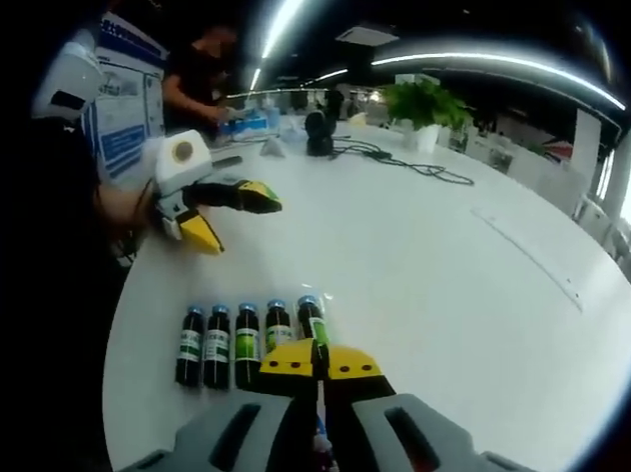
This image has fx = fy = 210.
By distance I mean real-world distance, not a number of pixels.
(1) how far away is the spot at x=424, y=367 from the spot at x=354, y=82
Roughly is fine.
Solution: ~5.4 m
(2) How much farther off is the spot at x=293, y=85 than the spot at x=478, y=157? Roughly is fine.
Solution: ~1.1 m
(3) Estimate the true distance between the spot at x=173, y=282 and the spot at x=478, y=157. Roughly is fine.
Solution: ~4.6 m
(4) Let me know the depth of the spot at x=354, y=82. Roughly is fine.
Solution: ~4.0 m
